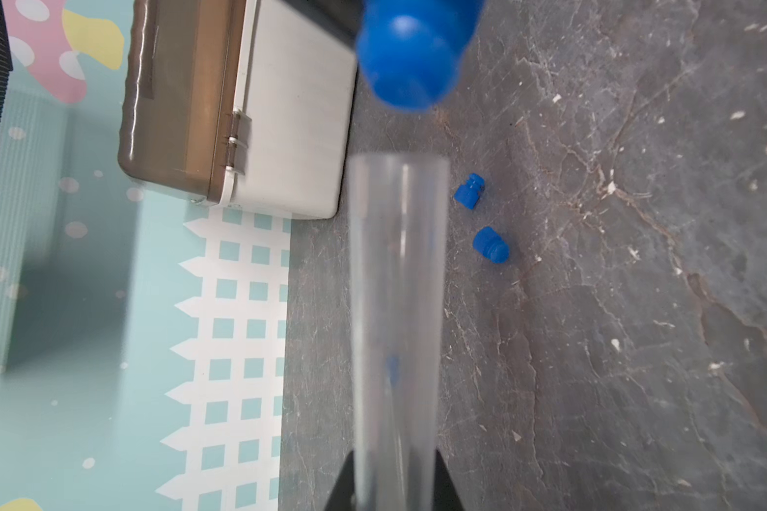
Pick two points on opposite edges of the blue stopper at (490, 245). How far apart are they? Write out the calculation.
Real span ~ 2.5 cm
Opposite edges: (477, 233), (506, 259)
Span in the image = sqrt((506 - 477)**2 + (259 - 233)**2) = 39 px
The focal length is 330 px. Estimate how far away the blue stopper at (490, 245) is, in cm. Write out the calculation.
Depth = focal length * real span / span in the image = 330 * 2.5 / 39 = 21.2 cm
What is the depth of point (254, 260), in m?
0.578
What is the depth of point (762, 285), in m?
0.119
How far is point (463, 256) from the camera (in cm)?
23.9
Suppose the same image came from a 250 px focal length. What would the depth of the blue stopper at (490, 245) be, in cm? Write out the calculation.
Depth = focal length * real span / span in the image = 250 * 2.5 / 39 = 16.0 cm
